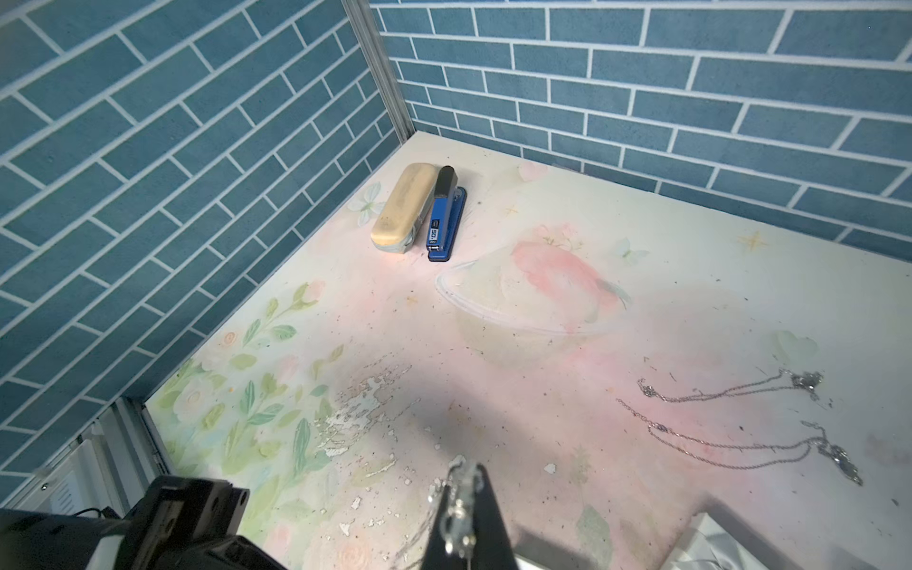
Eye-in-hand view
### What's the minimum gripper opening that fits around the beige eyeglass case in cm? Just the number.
7.2

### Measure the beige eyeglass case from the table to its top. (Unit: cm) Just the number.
5.4

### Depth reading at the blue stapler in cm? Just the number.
53.6

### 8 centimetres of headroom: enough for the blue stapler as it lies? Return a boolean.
true

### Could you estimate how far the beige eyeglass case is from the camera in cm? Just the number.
53.1

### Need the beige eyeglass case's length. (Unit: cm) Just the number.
17.3

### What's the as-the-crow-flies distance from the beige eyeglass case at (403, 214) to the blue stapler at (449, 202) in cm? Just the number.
7.9

